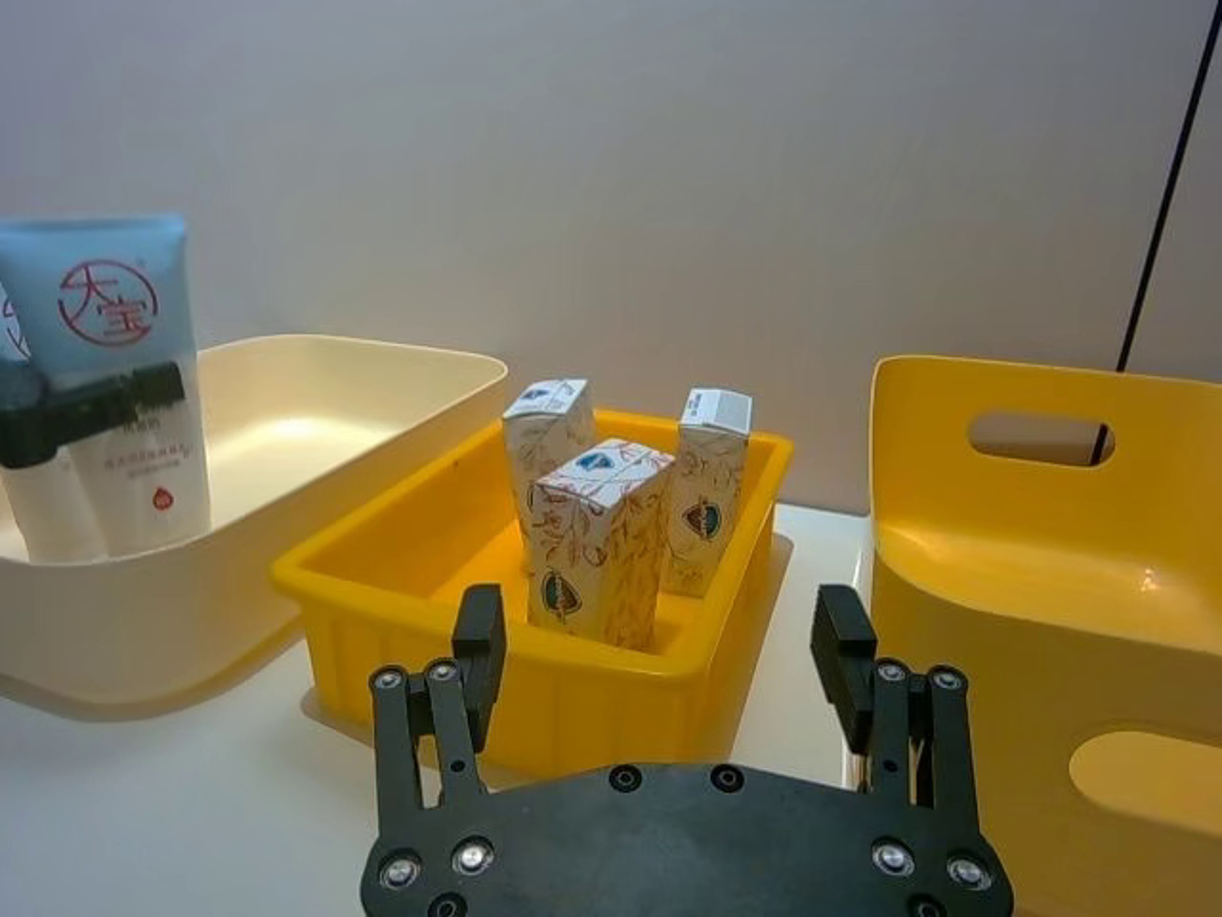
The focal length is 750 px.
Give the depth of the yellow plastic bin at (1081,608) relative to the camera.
0.419 metres
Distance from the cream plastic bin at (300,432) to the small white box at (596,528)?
0.421 metres
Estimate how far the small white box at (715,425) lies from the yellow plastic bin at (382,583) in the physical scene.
0.178 metres
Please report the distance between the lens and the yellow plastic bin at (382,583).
0.359 metres
